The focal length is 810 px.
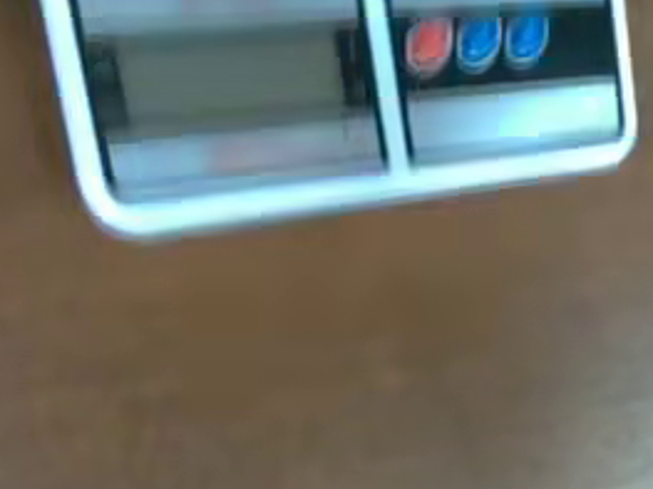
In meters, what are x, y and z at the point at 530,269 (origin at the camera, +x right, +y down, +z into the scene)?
(0.061, 0.007, 0.236)

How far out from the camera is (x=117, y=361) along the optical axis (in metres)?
0.214

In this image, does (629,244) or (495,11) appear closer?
(495,11)

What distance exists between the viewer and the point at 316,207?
8.92 inches

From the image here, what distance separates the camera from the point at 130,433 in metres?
0.212

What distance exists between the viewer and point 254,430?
0.217m

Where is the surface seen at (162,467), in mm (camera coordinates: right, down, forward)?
(-40, 57, 213)

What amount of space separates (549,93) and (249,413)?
0.121 m

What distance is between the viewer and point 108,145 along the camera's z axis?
0.667 ft

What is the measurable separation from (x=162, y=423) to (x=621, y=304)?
0.450ft

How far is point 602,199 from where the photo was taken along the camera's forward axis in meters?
0.243

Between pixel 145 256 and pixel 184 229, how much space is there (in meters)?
0.012

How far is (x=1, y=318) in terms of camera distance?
8.30 inches

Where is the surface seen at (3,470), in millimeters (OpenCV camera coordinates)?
(-75, 54, 207)

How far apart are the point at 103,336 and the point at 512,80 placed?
0.415 feet

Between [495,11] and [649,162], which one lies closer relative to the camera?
[495,11]

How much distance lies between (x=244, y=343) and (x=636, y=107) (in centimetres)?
14.2

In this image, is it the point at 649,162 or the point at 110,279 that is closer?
the point at 110,279

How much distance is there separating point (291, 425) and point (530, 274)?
0.082 m

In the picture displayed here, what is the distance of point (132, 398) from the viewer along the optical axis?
0.700 ft

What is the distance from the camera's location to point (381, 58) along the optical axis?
21.6 cm
